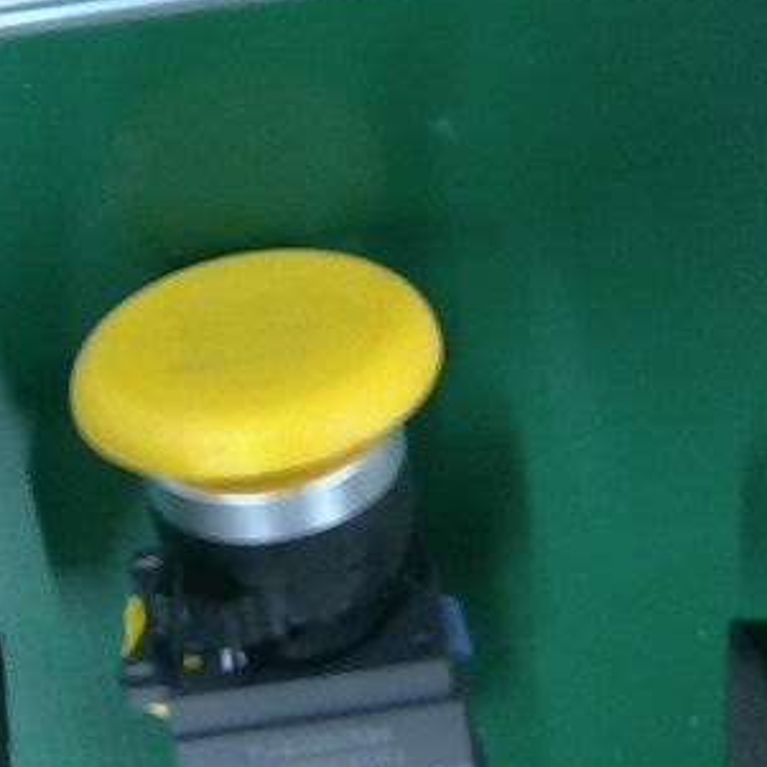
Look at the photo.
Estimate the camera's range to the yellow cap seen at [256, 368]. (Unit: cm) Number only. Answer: 12.7
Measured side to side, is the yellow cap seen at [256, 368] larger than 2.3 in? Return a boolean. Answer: false
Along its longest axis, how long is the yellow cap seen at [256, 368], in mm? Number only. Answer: 40
